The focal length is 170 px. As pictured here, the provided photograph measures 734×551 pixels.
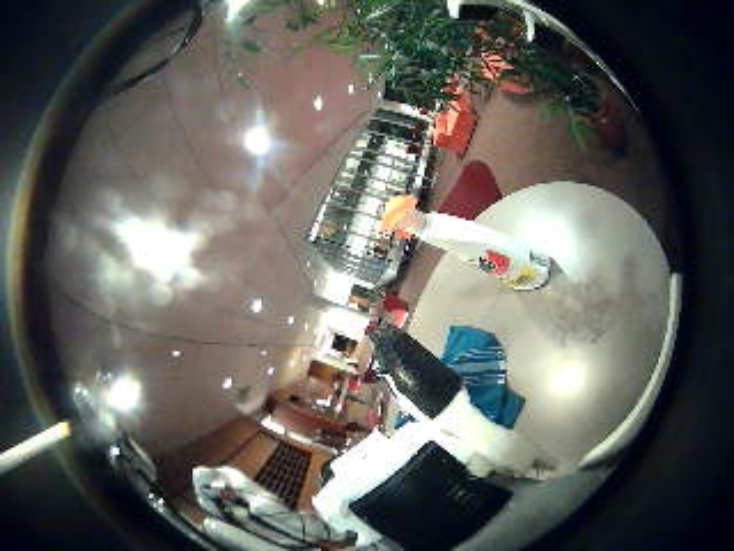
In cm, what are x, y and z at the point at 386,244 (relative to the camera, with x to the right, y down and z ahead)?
(60.8, -73.9, 476.9)

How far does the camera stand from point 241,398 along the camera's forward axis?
3.062 meters

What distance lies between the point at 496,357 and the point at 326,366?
22.321 ft

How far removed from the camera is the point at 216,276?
2.073m

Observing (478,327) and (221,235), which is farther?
(221,235)

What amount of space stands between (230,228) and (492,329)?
9.639 ft

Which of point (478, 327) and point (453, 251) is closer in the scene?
point (453, 251)

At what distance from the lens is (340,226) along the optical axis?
5.404 metres

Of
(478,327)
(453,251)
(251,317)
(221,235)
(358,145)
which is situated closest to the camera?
(453,251)

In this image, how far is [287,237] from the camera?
3637 millimetres

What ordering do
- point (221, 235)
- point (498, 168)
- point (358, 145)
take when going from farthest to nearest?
point (358, 145) > point (221, 235) > point (498, 168)

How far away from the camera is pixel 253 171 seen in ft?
6.911

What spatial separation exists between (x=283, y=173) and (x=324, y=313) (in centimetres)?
473.9

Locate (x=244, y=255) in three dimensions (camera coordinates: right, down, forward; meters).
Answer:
(-1.992, -0.254, 2.542)

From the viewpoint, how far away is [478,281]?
40.3 centimetres

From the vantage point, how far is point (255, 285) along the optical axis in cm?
303.8

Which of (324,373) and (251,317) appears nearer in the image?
(251,317)

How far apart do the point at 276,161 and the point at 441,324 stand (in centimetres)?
332.3

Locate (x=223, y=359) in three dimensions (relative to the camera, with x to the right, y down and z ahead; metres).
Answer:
(-2.617, 1.637, 2.450)

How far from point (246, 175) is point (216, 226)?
0.844 m

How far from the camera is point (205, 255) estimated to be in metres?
1.788

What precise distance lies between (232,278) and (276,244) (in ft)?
3.865

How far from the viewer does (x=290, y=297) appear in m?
4.495
